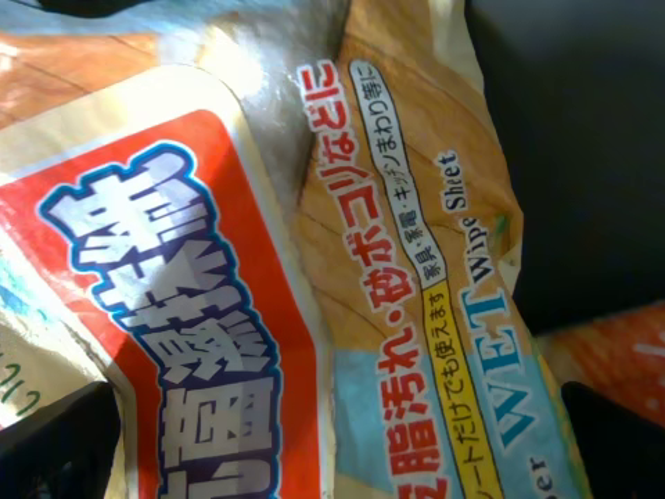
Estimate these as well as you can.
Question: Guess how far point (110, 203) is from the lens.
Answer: 8.8 cm

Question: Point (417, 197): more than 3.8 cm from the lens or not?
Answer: yes

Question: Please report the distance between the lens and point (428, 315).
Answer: 8.6 cm

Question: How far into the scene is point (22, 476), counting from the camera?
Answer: 7.1 cm

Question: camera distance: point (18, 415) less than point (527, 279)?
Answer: yes

